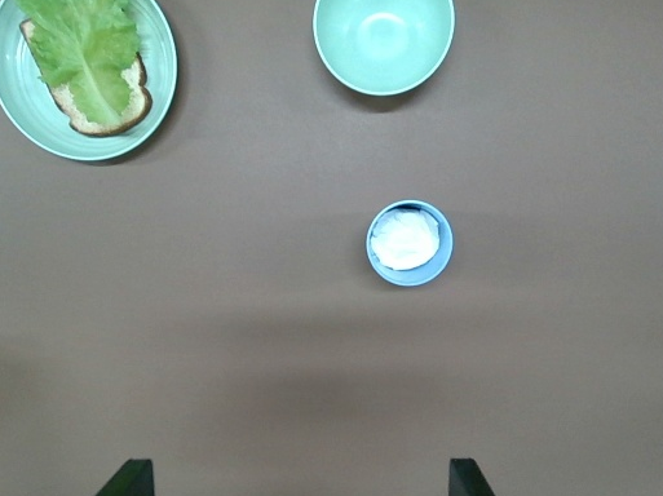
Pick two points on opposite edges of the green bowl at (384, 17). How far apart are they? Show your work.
Actual size ≈ 13.5 cm
Opposite edges: (314, 30), (452, 30)
Apparent size = 452 - 314 = 138 px
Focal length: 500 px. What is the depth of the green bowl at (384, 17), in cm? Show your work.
Depth = focal length * actual size / apparent size = 500 * 13.5 / 138 = 48.9 cm
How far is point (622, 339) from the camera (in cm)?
57.1
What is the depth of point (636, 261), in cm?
55.7
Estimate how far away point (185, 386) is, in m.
0.598
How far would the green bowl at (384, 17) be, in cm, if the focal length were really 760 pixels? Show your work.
Depth = focal length * actual size / apparent size = 760 * 13.5 / 138 = 74.3 cm
